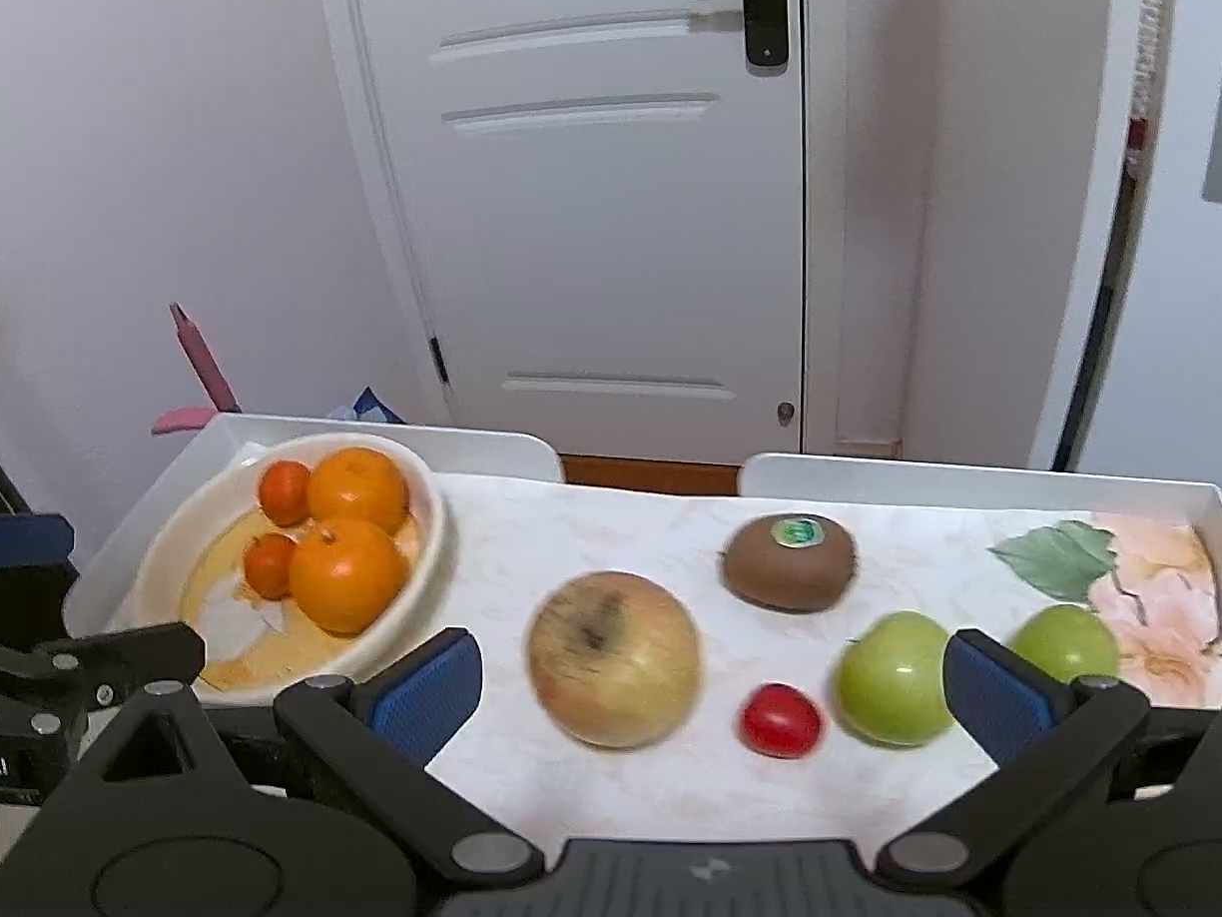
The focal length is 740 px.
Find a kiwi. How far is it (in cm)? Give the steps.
Position in the image: (783, 560)
Opposite edges: (723, 562), (856, 562)
Apparent size = 856 − 723 = 133 px
Real size ≈ 6.3 cm
Depth = focal length × real size ÷ apparent size = 740 × 6.3 ÷ 133 = 35.1 cm
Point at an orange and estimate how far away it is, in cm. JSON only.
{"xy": [349, 569], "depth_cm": 32.3}
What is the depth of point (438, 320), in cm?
143.7
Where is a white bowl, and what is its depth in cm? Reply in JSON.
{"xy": [228, 497], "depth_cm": 40.3}
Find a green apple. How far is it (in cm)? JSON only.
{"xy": [888, 677], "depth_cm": 27.5}
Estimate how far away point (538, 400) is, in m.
1.53
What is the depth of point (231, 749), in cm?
7.3
